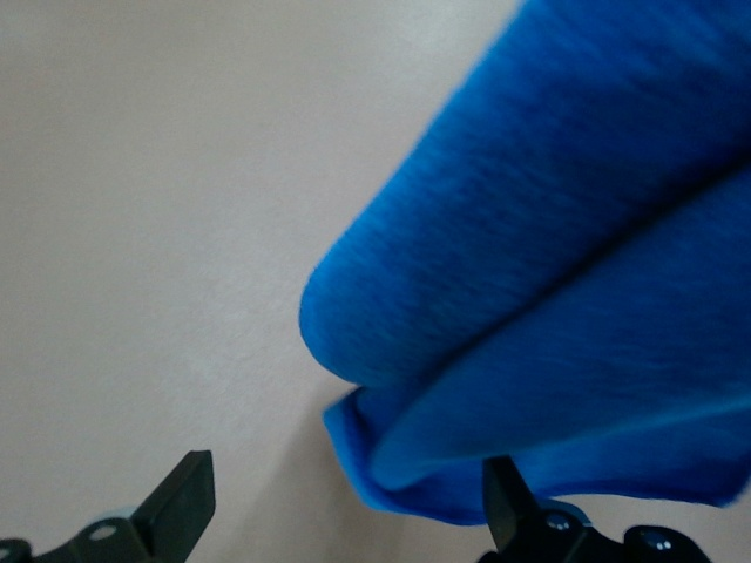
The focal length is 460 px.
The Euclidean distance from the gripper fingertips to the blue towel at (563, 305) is 99 mm.
